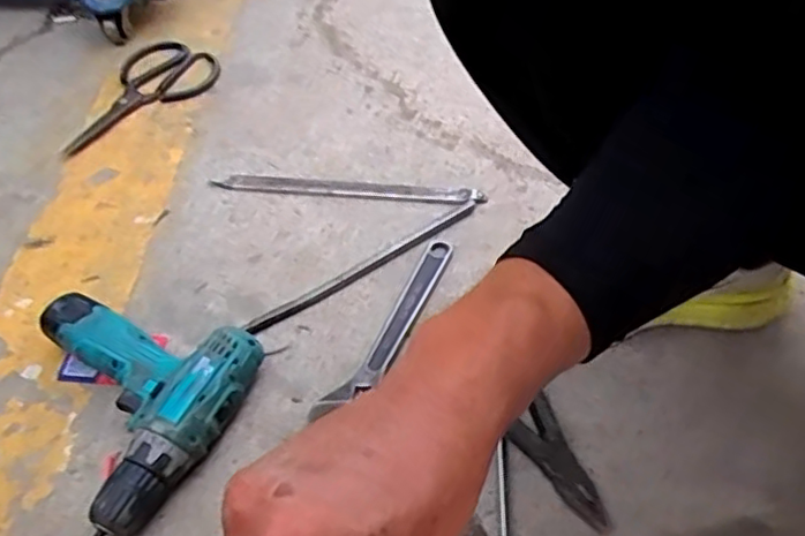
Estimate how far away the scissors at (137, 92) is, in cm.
85.9
